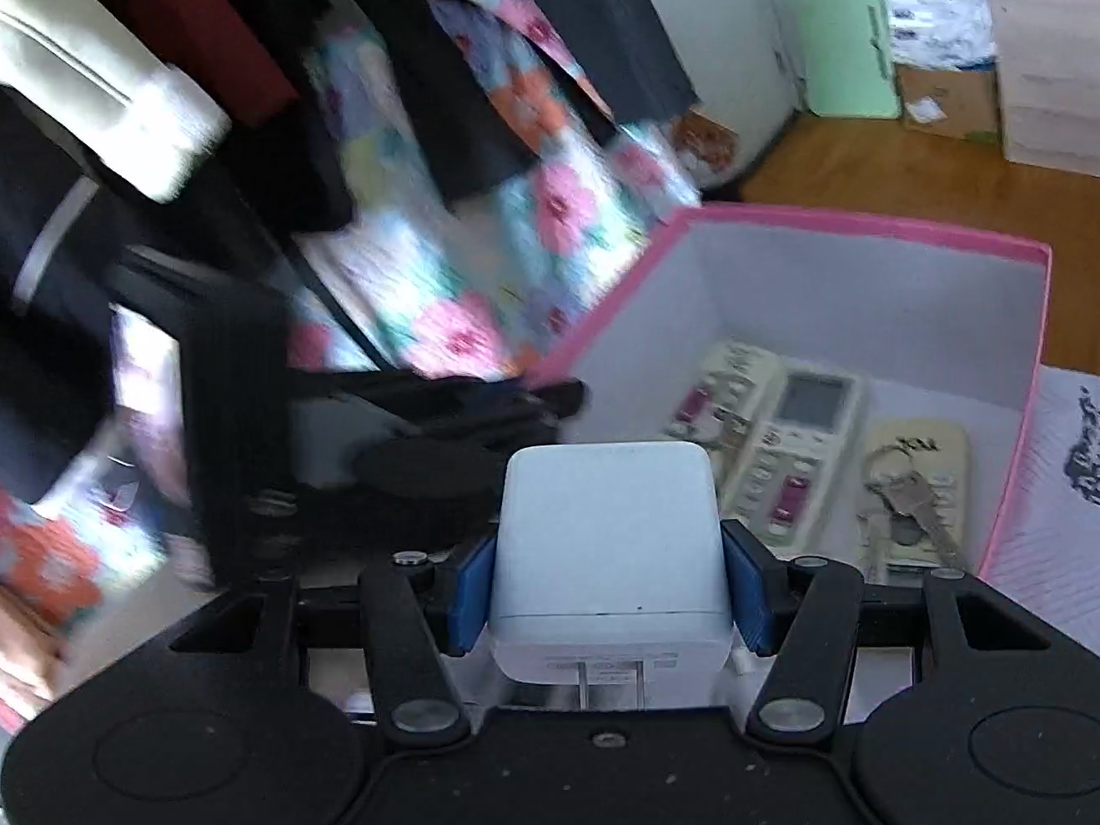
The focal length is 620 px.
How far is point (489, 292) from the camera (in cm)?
95.0
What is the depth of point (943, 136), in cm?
175.4
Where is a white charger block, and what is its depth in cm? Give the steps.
Location: (610, 552)
Opposite edges: (494, 579), (726, 573)
Size in pixels = sqrt((726 - 494)^2 + (579 - 573)^2) = 232 px
Actual size ≈ 4.5 cm
Depth = focal length * actual size / size in pixels = 620 * 4.5 / 232 = 12.0 cm
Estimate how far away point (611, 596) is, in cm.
11.3
